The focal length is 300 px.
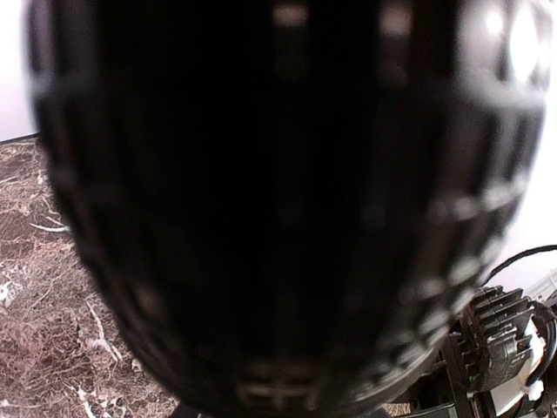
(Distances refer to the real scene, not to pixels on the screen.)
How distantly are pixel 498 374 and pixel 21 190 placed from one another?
0.476 meters

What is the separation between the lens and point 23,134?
0.356 meters

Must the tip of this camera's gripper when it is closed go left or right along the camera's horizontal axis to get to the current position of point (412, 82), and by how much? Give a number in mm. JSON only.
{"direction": "right", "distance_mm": 16}

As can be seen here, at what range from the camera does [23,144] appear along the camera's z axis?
33.7cm

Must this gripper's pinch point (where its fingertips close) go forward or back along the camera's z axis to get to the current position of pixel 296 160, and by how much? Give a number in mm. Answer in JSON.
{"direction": "back", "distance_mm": 54}

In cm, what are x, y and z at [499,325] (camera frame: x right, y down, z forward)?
(8.7, 4.4, 8.5)

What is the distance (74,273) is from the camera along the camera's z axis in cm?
27.2

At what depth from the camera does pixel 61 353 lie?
0.694ft

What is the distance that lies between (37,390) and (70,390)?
0.108 feet

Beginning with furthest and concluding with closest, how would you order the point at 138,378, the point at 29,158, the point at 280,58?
the point at 29,158, the point at 138,378, the point at 280,58

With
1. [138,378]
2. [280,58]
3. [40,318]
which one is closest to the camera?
[280,58]

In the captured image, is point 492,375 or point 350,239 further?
point 492,375

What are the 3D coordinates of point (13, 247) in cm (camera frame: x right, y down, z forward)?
(-28.8, 4.2, 24.5)

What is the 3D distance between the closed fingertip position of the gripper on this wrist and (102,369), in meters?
0.230

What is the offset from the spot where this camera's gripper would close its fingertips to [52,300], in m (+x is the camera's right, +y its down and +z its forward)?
(-0.226, 0.039, 0.147)

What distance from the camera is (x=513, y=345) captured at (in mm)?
77

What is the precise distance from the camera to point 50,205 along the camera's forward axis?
1.004ft

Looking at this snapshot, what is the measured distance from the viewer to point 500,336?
3.21 inches

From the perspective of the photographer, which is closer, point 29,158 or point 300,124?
point 300,124

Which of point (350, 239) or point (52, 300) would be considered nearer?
point (350, 239)

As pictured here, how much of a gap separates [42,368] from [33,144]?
32.7cm

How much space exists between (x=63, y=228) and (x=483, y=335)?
1.284ft

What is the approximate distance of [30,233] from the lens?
0.269 m

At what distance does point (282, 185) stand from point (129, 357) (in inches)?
11.42

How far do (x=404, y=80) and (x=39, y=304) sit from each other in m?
0.337

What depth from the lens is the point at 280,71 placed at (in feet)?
0.111

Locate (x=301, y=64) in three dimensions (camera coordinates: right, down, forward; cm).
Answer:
(0.4, -1.8, 3.3)
